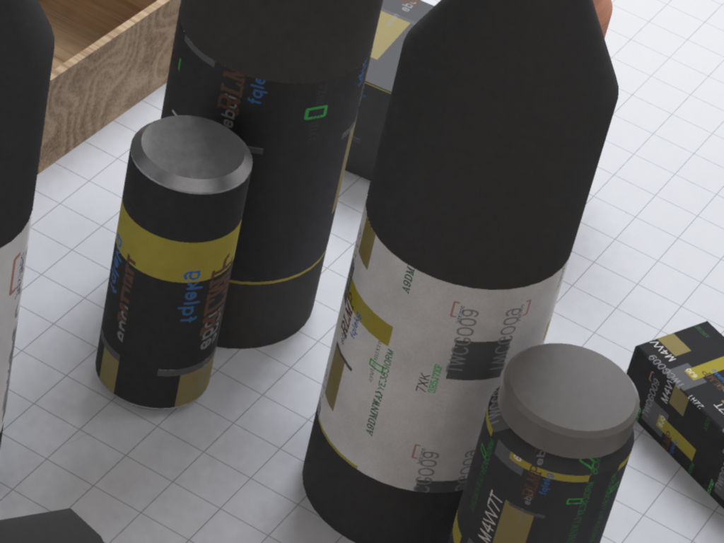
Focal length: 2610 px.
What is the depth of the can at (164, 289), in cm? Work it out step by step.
True size ≈ 13.9 cm
Opposite edges: (141, 407), (199, 116)
Size in the image = √((199 − 141)² + (407 − 116)²) = 297 px
Distance = focal length × true size / size in the image = 2610 × 13.9 / 297 = 122.2 cm
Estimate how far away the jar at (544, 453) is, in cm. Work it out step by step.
True size ≈ 5.9 cm
Opposite edges: (479, 434), (622, 476)
Size in the image = √((622 − 479)² + (476 − 434)²) = 149 px
Distance = focal length × true size / size in the image = 2610 × 5.9 / 149 = 103.3 cm
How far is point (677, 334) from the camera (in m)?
1.24
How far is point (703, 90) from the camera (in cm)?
147.7
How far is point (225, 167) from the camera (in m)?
1.11
